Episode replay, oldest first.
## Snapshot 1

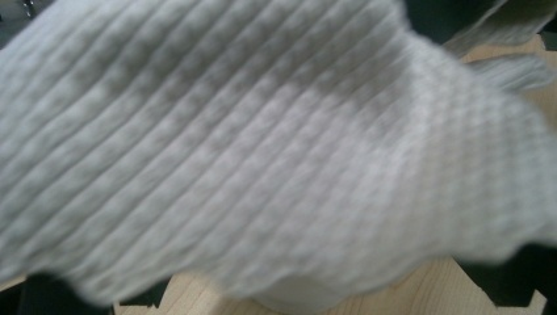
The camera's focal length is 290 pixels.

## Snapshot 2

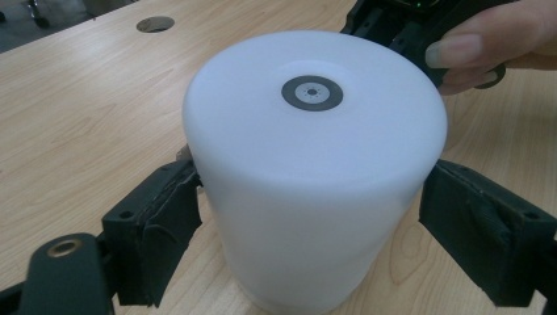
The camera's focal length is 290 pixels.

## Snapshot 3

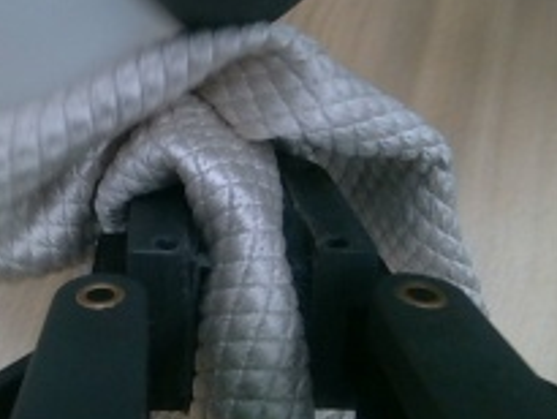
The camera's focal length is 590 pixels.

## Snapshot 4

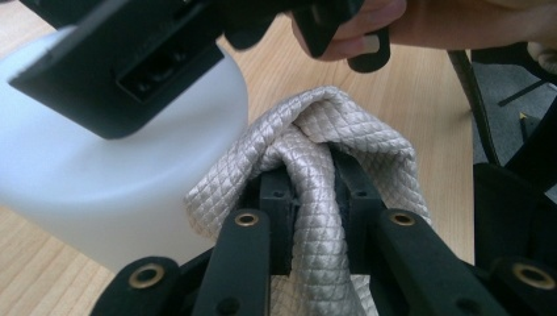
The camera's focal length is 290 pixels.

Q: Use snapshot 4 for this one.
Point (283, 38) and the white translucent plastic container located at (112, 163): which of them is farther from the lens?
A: point (283, 38)
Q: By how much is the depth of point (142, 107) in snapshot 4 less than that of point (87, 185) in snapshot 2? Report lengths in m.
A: 0.146 m
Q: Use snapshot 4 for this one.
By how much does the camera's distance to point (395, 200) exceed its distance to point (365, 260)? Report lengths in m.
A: 0.023 m
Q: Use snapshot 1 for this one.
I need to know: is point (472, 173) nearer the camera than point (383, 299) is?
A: yes
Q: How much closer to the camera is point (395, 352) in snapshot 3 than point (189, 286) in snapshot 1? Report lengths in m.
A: 0.094 m
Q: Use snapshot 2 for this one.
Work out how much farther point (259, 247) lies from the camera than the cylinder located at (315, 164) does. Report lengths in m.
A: 0.022 m
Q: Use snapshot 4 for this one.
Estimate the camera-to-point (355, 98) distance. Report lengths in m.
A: 0.273 m
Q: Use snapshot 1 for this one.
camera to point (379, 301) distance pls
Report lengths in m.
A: 0.156 m
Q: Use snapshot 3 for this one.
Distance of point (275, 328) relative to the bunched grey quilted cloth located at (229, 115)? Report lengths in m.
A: 0.034 m
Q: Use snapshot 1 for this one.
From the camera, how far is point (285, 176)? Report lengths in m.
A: 0.057 m
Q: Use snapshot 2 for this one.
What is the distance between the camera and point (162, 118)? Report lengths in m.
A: 0.256 m
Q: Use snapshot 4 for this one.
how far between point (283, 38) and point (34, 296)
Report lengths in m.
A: 0.298 m
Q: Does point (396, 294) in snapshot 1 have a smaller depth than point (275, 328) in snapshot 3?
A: no
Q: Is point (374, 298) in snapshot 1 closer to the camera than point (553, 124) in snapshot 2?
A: yes
